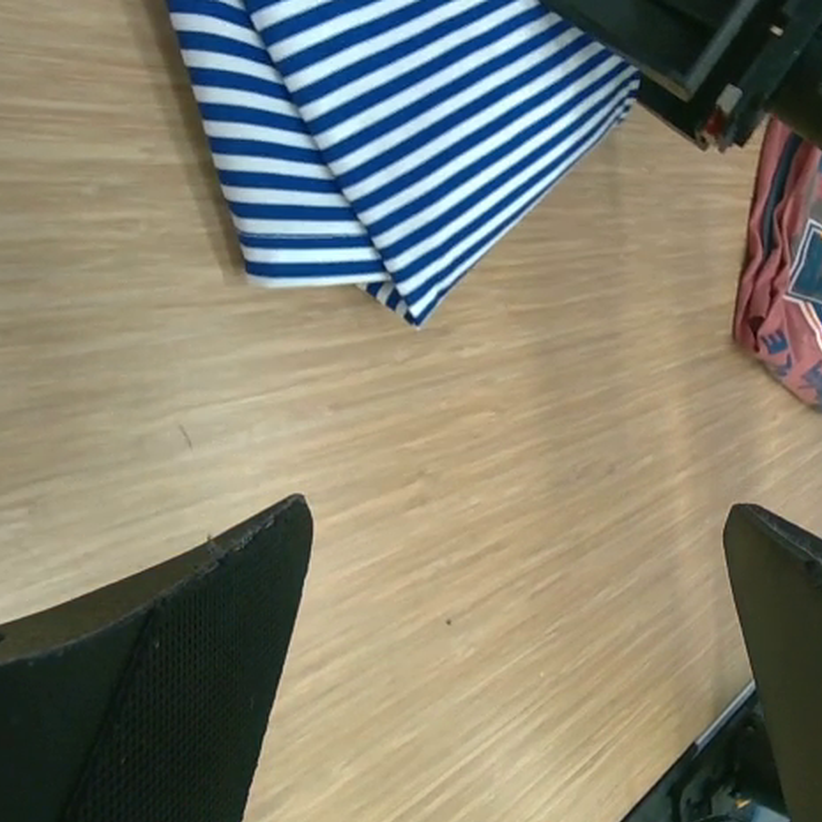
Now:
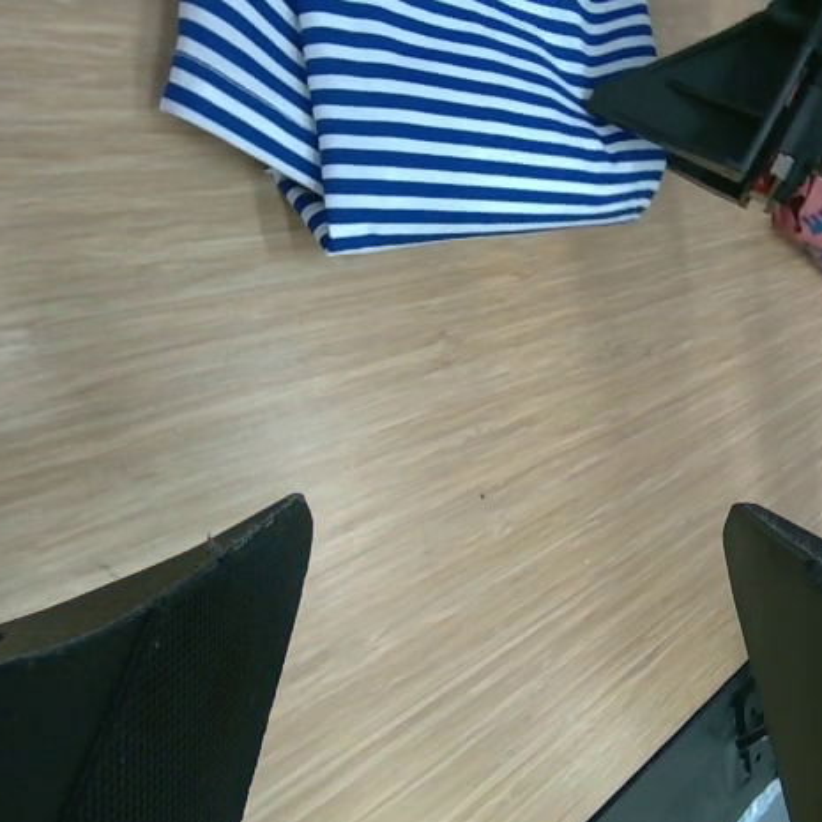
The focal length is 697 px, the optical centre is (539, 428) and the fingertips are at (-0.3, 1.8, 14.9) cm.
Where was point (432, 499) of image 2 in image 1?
[401, 630]
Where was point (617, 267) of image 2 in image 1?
[588, 394]
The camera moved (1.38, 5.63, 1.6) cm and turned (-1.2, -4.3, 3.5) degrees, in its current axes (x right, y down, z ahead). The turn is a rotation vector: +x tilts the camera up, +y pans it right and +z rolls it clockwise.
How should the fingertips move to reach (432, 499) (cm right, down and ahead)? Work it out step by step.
Match in image 1: (401, 630)
Lens distortion: small
With the camera's turn undone = (401, 630) rotated by (1.2, 4.3, -3.5) degrees = (467, 618)
Parallax in y = 618 - 499 = 119 px
Pixels from centre = 618 - 428 = 190 px
Depth = (focal length * move down - pixels from centre * move ahead) / parallax = (697 * 5.63 - 190 * 1.6) / 119 = (3924.11 - 304) / 119 = 3620.11 / 119 = 30.4 cm
Right of the camera = (x - centre x) * depth / focal length = (432 - 539) * 30.4 / 697 = -4.7 cm
Down from the camera = (y - centre y) * depth / focal length = (499 - 428) * 30.4 / 697 = 3.1 cm
Offset = (right, down, depth) - fingertips = (-4.7, 3.1, 30.4) - (-0.3, 1.8, 14.9) = (-4.4, 1.3, 15.5) cm
Between the fingers? no
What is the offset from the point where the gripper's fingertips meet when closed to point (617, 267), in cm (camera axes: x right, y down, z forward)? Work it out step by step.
Match in image 1: (588, 394)
Lens distortion: small
With the camera's turn undone = (588, 394) rotated by (1.2, 4.3, -3.5) degrees = (638, 374)
Parallax in y = 374 - 267 = 107 px
Pixels from centre = 374 - 428 = -54 px
Depth = (focal length * move down - pixels from centre * move ahead) / parallax = (697 * 5.63 - (-54) * 1.6) / 107 = (3924.11 - (-86.4)) / 107 = 4010.51 / 107 = 37.5 cm
Right of the camera = (x - centre x) * depth / focal length = (617 - 539) * 37.5 / 697 = 4.2 cm
Down from the camera = (y - centre y) * depth / focal length = (267 - 428) * 37.5 / 697 = -8.7 cm
Offset = (right, down, depth) - fingertips = (4.2, -8.7, 37.5) - (-0.3, 1.8, 14.9) = (4.5, -10.5, 22.6) cm
Between the fingers? no
